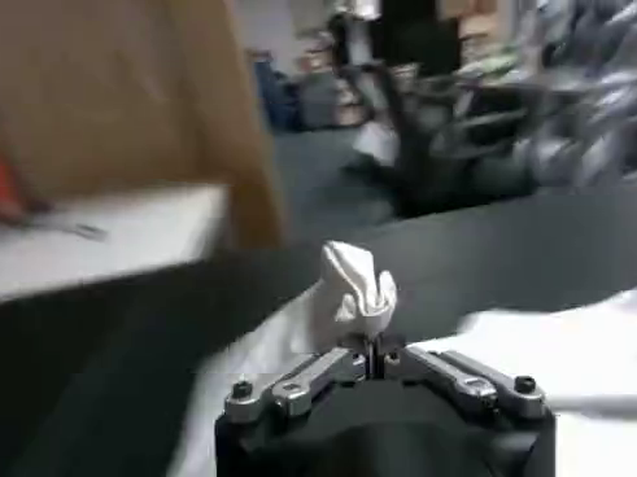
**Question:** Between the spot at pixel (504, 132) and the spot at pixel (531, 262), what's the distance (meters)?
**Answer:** Close to 3.695 m.

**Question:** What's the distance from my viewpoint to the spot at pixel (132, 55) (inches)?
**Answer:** I'd say 49.1 in.

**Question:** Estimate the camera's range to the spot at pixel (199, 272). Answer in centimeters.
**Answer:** Estimated at 62.7 cm.

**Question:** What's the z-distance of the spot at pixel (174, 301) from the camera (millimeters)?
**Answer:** It's 561 mm away.

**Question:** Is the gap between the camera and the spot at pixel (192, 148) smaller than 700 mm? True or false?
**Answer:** False.

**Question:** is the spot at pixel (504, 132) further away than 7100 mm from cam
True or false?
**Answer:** False.

